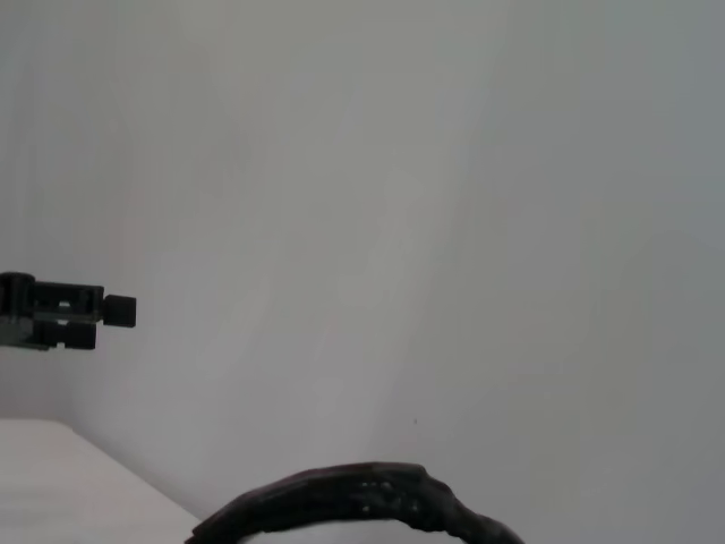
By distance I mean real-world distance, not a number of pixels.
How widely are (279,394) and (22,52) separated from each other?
57.4 cm

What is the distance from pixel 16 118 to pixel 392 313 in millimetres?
590

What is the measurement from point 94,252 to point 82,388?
0.135m

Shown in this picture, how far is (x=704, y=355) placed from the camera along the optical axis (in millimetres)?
355

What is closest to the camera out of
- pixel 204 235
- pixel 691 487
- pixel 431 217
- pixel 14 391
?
pixel 691 487

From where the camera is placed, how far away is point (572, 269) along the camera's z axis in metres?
0.398

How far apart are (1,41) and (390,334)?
68.6 centimetres

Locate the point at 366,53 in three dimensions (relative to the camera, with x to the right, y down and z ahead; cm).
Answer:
(-0.3, -16.0, 50.1)

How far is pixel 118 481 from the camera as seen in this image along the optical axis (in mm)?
585

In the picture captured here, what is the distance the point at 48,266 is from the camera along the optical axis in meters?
0.744

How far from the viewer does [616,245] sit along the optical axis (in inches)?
15.13

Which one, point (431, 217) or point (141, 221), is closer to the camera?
point (431, 217)

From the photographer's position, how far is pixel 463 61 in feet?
1.482

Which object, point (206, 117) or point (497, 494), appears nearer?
point (497, 494)

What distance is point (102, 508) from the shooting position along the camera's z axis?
0.532 meters

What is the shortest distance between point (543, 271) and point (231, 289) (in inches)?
10.55

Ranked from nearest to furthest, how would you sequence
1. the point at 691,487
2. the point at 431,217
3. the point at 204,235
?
the point at 691,487, the point at 431,217, the point at 204,235

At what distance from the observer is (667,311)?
1.203 ft

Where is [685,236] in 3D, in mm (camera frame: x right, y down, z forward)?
(166, -20, 364)

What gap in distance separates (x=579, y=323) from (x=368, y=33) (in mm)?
259

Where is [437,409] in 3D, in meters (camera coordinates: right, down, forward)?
(0.044, 0.087, 0.440)

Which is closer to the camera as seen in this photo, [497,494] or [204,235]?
[497,494]

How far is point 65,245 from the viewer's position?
0.730 metres
